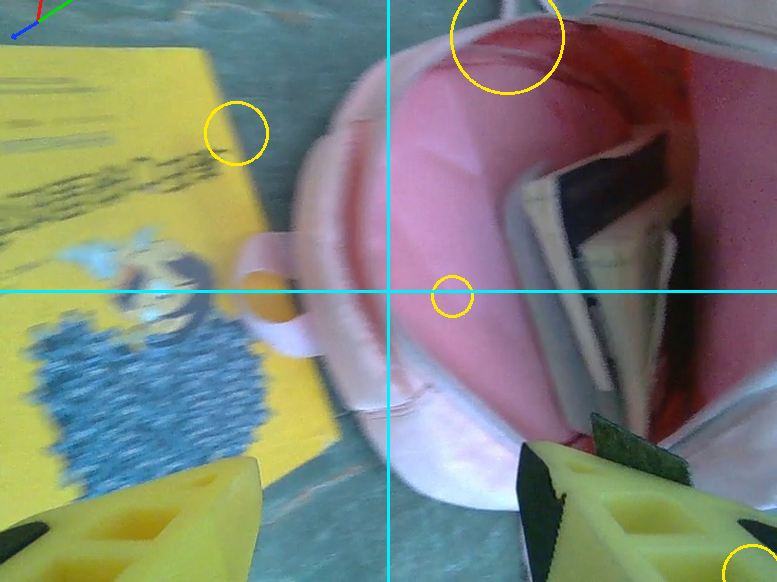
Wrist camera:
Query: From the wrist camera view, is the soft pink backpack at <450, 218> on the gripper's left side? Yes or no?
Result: No
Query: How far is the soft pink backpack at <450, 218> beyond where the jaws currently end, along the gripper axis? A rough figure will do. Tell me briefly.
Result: The soft pink backpack at <450, 218> is 22 cm ahead.
